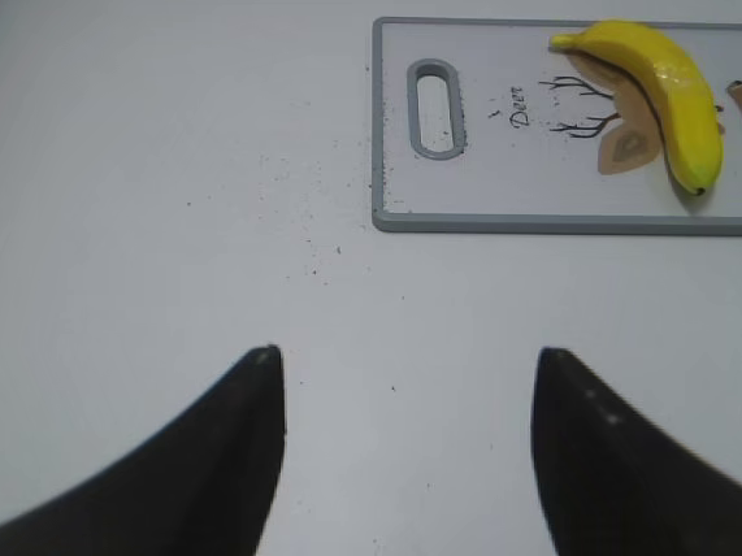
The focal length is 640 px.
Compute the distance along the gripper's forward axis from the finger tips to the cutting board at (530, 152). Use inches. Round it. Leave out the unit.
13
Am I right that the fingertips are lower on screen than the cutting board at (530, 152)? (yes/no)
Yes
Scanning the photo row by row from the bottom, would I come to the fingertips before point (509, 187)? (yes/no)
Yes
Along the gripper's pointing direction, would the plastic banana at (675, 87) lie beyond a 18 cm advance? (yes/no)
Yes
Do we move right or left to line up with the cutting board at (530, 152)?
right
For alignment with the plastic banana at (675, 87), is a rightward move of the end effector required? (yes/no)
Yes
